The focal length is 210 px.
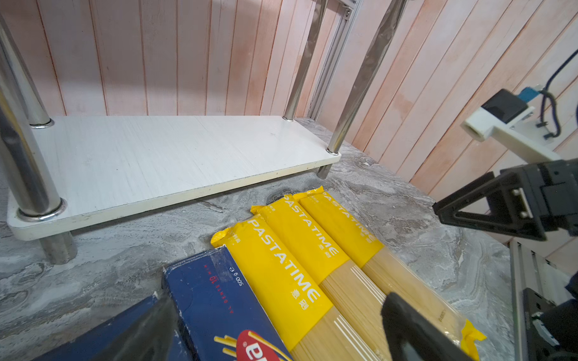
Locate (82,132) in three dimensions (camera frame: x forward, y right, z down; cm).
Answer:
(26.6, -27.1, -5.9)

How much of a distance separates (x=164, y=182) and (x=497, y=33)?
74.7 centimetres

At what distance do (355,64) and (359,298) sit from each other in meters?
0.704

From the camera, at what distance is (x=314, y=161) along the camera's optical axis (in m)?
0.407

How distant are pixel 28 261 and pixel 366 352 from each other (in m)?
0.345

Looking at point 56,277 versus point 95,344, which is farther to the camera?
point 56,277

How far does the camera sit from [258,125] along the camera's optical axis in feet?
1.487

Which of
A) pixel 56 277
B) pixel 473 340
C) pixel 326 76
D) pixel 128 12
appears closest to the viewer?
pixel 56 277

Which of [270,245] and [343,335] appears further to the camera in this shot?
[270,245]

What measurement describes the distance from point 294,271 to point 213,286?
0.301ft

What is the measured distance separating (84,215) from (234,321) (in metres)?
0.163

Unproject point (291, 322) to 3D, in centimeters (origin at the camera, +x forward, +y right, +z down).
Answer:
(20.6, 0.2, 13.1)

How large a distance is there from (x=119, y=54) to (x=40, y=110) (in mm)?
205

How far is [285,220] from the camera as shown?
321 mm

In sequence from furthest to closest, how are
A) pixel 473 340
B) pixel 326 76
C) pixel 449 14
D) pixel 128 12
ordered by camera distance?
pixel 326 76 > pixel 449 14 > pixel 128 12 > pixel 473 340

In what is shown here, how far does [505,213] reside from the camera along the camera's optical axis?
0.729 ft

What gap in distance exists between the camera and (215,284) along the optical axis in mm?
203

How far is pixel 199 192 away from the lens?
0.835 ft

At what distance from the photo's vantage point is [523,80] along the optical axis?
0.499m

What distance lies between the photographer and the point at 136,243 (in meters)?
0.246

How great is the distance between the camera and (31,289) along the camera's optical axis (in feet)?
0.596

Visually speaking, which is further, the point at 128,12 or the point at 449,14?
the point at 449,14

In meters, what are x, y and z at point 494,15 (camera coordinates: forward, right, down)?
(0.510, 0.464, -0.350)
